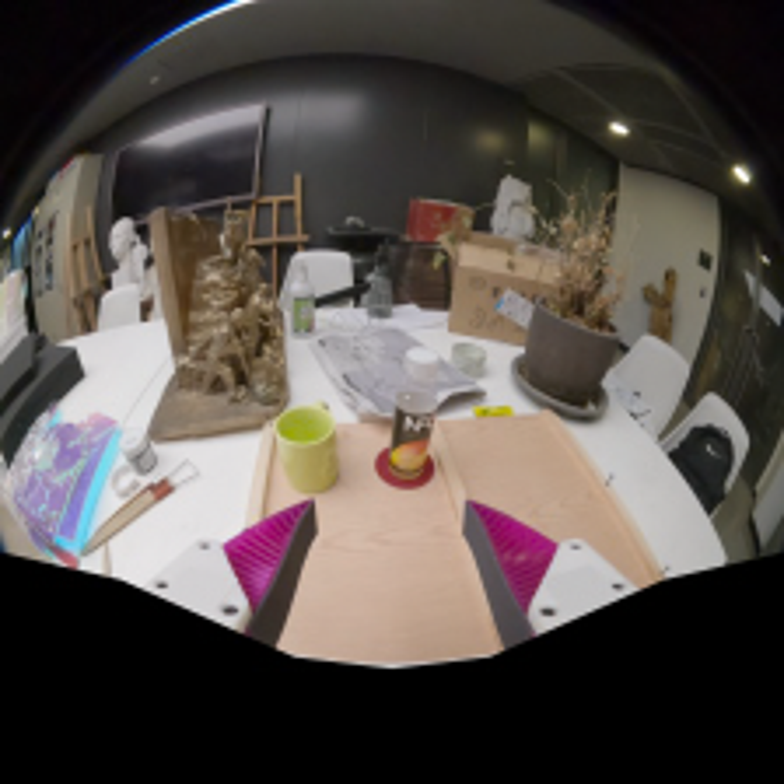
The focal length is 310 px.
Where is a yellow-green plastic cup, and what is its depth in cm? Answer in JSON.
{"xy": [309, 449], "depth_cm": 34.7}
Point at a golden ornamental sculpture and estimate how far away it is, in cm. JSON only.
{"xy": [229, 316], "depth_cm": 46.0}
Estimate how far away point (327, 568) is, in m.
0.30
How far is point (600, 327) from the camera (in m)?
0.55
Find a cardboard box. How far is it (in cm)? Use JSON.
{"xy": [509, 281], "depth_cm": 79.5}
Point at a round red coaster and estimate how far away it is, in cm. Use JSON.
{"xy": [407, 481], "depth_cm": 42.8}
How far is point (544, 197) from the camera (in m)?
2.27
